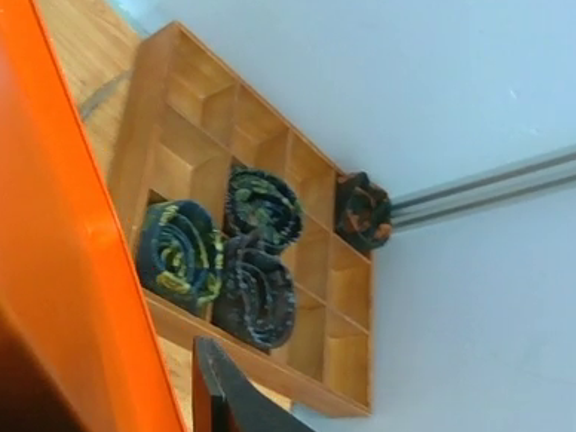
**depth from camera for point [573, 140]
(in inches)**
27.4 inches

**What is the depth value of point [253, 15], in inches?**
23.8 inches

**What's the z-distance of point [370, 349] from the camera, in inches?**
27.7 inches

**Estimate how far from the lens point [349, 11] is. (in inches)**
23.4 inches

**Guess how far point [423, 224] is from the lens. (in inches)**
30.6 inches

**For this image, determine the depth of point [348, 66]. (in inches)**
25.4 inches

